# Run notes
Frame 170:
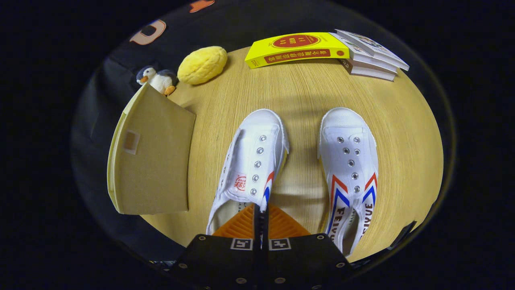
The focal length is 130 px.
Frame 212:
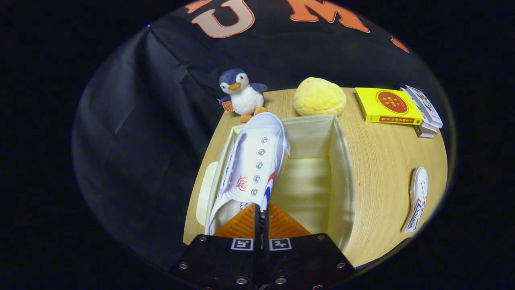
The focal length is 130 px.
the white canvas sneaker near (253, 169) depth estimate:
15.8 cm
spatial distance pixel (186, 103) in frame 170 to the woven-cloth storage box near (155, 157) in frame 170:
25.3 cm
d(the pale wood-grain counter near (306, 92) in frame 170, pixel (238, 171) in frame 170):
21.0 cm
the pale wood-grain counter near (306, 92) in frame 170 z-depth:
22.9 cm
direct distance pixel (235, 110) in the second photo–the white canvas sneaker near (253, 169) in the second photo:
37.7 cm
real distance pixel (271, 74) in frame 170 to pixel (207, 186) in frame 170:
32.5 cm
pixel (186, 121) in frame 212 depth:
74.4 cm
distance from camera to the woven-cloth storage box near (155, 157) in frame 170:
18.0 cm
